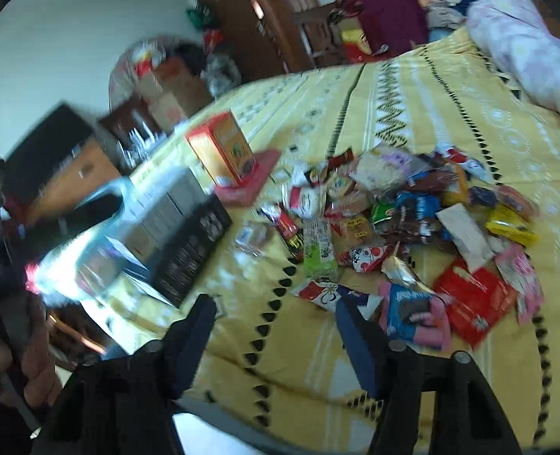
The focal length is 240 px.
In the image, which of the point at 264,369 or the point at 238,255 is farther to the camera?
the point at 238,255

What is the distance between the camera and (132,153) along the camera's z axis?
4.623 feet

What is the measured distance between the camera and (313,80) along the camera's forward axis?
906mm

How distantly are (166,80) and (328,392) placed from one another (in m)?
2.074

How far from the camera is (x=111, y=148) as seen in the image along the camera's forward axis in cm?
141.8

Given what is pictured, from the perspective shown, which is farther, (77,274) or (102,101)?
(102,101)

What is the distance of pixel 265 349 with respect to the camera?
0.763 feet

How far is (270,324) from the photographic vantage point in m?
0.256

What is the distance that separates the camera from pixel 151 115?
162.8cm

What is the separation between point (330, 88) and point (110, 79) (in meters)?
1.855

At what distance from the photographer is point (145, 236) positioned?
295 millimetres

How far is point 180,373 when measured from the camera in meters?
0.066

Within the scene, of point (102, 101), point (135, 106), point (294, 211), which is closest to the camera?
point (294, 211)

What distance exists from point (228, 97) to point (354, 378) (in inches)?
56.17

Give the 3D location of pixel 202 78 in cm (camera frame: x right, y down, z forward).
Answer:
(-68.3, -134.4, 174.9)

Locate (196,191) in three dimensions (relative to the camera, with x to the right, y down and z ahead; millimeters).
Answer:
(-137, -60, 373)

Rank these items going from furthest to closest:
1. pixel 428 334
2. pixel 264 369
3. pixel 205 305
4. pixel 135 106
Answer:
pixel 135 106, pixel 264 369, pixel 428 334, pixel 205 305

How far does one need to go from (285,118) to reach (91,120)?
1693mm

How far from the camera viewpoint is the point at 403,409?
4.3 cm

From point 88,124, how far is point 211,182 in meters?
1.474

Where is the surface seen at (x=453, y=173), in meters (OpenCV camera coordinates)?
(0.230, -0.074, 0.248)

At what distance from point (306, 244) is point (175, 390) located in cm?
25.3
